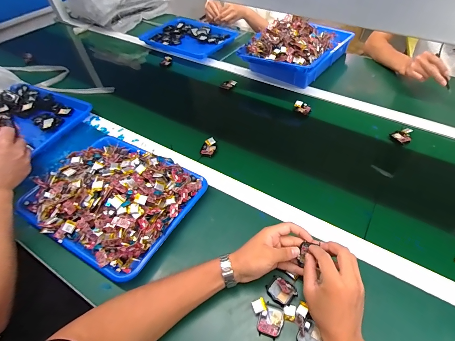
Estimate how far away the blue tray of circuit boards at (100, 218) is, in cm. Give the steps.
Edge pixels: (33, 178), (151, 258)
Physical size: about 29.5 cm
Size in the image = sqrt((151 - 33)^2 + (258 - 178)^2) = 143 px
Focal length: about 260 px
Distance = focal length * physical size / size in the image = 260 * 29.5 / 143 = 53.6 cm
